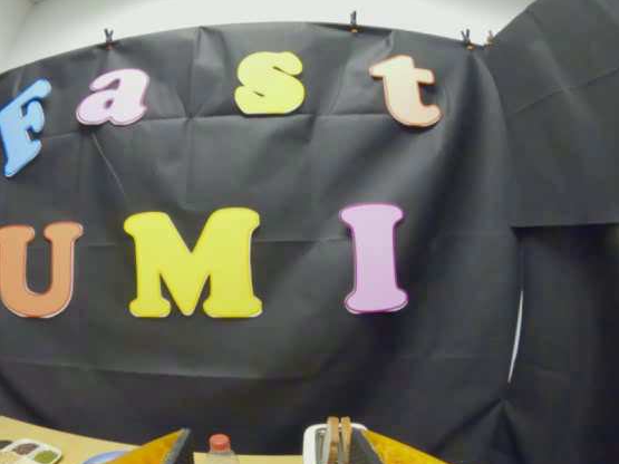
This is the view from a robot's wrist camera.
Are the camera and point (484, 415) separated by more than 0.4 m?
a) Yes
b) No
a
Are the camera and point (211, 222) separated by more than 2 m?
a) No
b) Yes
a
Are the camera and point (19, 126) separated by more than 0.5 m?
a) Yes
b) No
a
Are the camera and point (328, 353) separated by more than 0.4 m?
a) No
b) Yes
b
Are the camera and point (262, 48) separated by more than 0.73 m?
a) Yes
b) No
a
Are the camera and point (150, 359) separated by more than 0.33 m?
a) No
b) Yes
b
